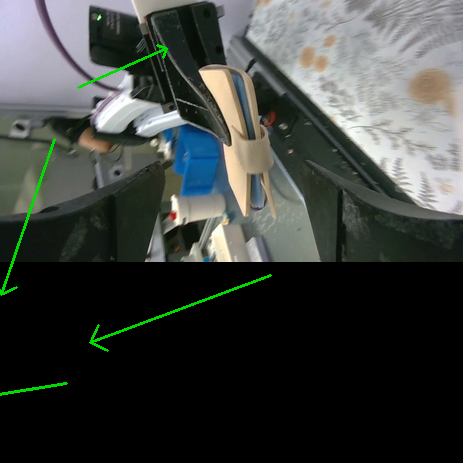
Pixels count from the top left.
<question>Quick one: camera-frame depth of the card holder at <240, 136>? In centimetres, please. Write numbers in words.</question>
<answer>Fourteen centimetres</answer>
